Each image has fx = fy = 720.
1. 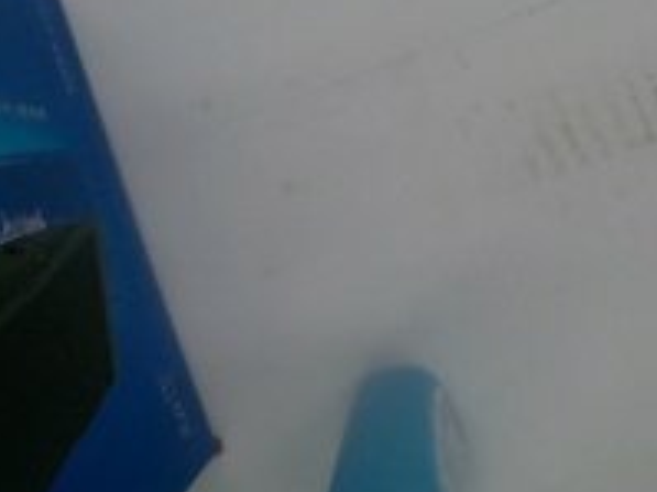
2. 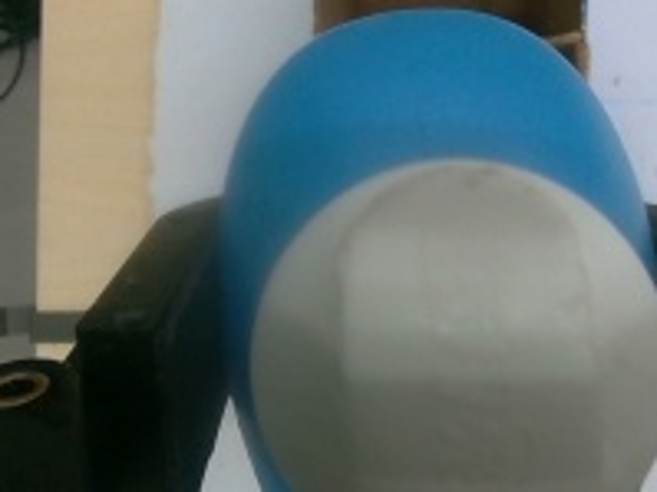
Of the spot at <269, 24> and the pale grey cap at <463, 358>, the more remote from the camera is the spot at <269, 24>.
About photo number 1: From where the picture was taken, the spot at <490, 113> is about 32.6 cm away.
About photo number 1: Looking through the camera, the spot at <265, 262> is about 34.6 cm away.
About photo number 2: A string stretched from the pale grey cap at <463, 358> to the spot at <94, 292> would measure 45.0 cm.
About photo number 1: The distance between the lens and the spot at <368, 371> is 34.5 cm.
